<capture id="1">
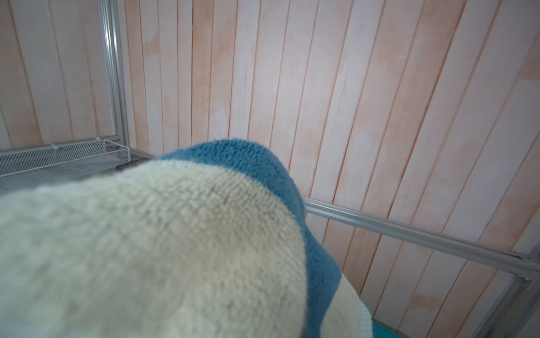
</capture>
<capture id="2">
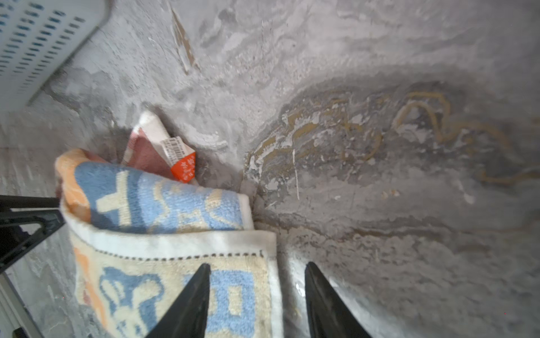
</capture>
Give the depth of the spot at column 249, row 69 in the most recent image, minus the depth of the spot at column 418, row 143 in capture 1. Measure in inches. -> -12.7 inches.
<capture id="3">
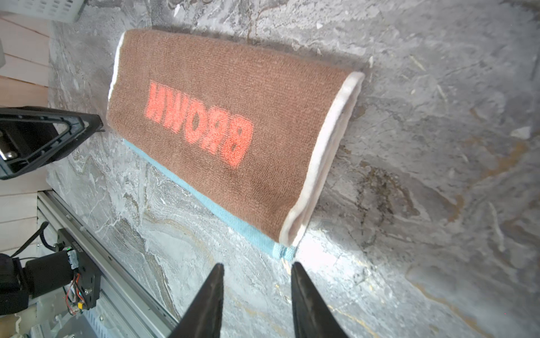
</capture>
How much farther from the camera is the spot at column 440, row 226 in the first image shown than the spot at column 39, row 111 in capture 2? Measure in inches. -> 7.4 inches.
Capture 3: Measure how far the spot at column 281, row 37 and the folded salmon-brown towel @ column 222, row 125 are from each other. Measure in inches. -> Approx. 3.1 inches.
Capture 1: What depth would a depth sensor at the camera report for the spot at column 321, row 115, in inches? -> Approx. 19.7 inches.
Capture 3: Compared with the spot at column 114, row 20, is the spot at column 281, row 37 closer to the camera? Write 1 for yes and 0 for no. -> 1
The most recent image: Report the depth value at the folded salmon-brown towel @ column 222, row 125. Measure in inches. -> Approx. 6.0 inches.
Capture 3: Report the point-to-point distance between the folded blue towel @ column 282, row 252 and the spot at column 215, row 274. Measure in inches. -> Approx. 2.7 inches.
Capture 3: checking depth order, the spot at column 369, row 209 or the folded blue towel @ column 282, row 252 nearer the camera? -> The spot at column 369, row 209.
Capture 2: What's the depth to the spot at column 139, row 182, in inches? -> Approx. 4.7 inches.
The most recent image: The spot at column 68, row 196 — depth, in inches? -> Approx. 16.0 inches.
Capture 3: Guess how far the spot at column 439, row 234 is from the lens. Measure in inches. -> Approx. 4.1 inches.
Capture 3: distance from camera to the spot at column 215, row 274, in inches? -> Approx. 3.5 inches.
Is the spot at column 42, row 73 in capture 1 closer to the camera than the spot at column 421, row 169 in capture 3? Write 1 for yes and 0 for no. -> 0
